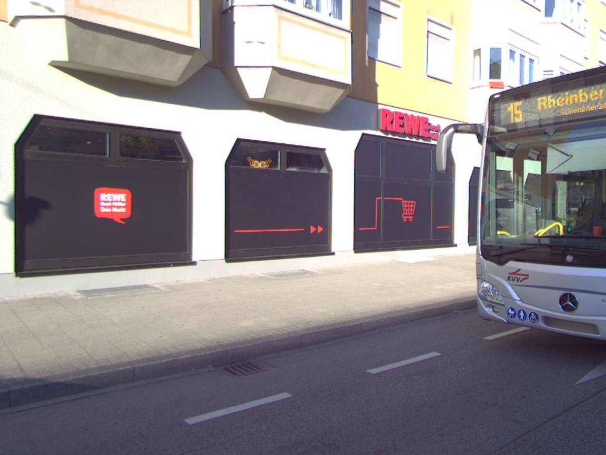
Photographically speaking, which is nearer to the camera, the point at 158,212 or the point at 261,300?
the point at 261,300

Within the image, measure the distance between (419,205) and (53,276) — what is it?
31.3 ft

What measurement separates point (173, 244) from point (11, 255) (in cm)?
264

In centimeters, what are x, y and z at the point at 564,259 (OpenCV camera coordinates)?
(265, 31, 496)

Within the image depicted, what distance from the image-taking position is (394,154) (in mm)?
13526

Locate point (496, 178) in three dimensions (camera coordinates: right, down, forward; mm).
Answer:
(2339, -564, 5932)

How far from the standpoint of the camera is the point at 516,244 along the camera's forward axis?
5.37 meters

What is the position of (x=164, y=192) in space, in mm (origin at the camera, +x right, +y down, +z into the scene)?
(-2569, -626, 9634)

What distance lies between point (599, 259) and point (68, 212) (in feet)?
25.7

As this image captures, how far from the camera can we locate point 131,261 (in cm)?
922

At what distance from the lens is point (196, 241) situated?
10.0 meters

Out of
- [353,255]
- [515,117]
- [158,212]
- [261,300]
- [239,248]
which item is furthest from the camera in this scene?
[353,255]

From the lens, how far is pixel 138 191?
30.6ft

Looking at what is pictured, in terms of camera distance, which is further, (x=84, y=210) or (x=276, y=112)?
(x=276, y=112)

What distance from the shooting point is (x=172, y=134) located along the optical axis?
9672 millimetres

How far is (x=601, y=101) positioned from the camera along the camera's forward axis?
15.9ft

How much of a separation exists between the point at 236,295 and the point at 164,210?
247 cm

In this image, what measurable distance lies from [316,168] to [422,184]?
3646 millimetres

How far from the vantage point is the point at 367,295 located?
324 inches

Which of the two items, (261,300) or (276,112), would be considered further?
(276,112)

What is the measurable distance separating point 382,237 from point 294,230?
293 centimetres

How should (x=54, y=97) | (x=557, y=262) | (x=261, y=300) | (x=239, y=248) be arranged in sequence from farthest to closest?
(x=239, y=248), (x=54, y=97), (x=261, y=300), (x=557, y=262)

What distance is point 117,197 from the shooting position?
29.8ft
